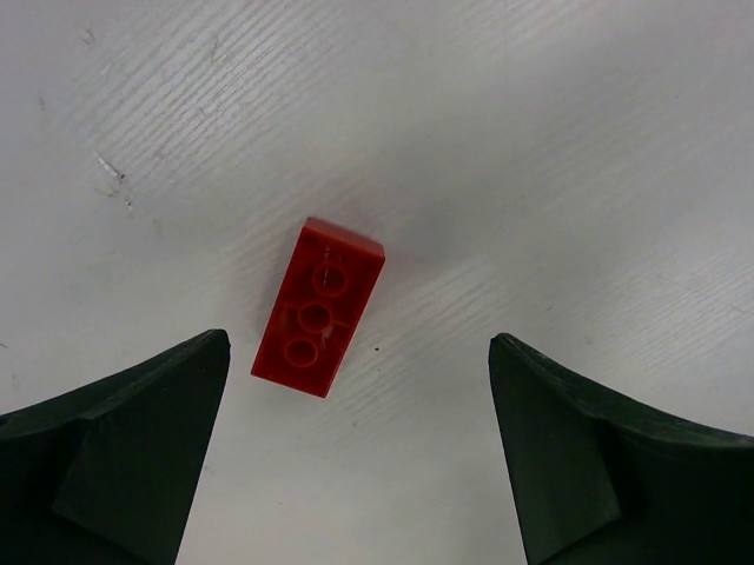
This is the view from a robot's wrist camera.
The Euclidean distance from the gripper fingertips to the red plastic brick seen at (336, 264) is 0.033 metres.
